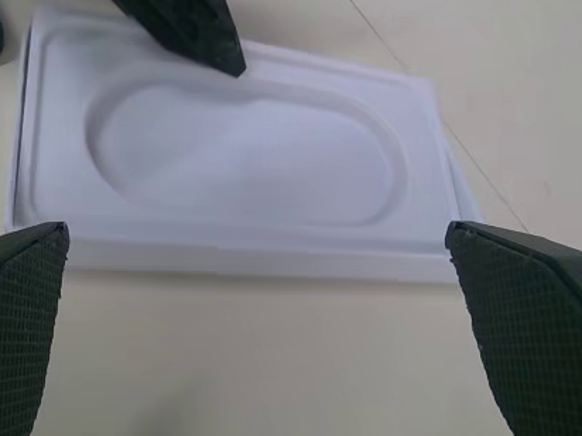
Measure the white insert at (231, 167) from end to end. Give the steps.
Actual size ≈ 17.8 cm
Endpoints: (17, 128), (478, 214)
Size in pixels = √((478 - 17)² + (214 - 128)²) = 469 px
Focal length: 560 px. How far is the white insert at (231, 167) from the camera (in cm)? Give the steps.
Distance = focal length × actual size / size in pixels = 560 × 17.8 / 469 = 21.3 cm
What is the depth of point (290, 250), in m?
0.181
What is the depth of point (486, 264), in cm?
8.7
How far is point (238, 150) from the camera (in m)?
0.208
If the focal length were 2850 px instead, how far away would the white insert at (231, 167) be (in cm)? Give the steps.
Distance = focal length × actual size / size in pixels = 2850 × 17.8 / 469 = 108.2 cm
